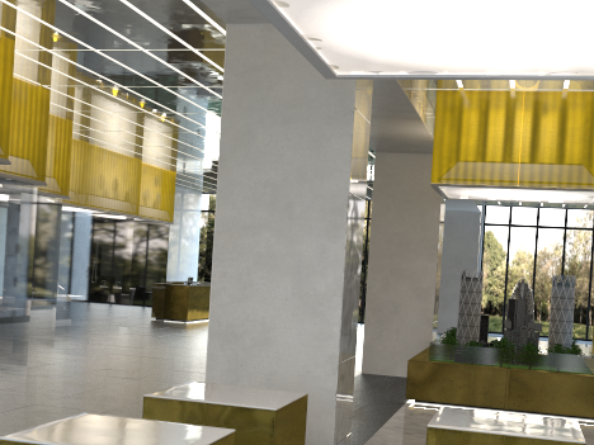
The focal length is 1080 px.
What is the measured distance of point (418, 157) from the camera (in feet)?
87.3

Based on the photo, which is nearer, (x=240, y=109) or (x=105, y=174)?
(x=240, y=109)

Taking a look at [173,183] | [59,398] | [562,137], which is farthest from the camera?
[173,183]

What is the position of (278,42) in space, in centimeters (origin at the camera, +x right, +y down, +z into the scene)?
(-24, -215, 1320)

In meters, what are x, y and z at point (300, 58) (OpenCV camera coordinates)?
(0.02, -1.94, 13.13)

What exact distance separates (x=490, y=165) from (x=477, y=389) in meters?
4.15

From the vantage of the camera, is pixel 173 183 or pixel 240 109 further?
pixel 173 183

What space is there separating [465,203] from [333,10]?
3648cm

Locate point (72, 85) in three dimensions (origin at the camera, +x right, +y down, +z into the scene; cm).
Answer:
(-459, -281, 2198)

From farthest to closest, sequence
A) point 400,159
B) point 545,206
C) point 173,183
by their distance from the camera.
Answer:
point 545,206 > point 173,183 > point 400,159

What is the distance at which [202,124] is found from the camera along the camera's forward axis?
27333 mm

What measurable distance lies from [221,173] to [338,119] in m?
1.54

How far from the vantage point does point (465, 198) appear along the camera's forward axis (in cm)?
2369

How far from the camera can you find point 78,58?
1897cm

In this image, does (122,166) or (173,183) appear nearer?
(122,166)

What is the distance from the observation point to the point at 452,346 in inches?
830

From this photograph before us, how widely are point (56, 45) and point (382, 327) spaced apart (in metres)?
12.0

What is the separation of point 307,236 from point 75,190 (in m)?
20.2

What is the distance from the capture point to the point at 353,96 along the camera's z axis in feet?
42.6

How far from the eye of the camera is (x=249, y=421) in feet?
32.4

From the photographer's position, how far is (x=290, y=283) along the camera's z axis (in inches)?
512

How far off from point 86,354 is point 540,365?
11.0 metres

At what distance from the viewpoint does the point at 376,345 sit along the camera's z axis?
26565mm
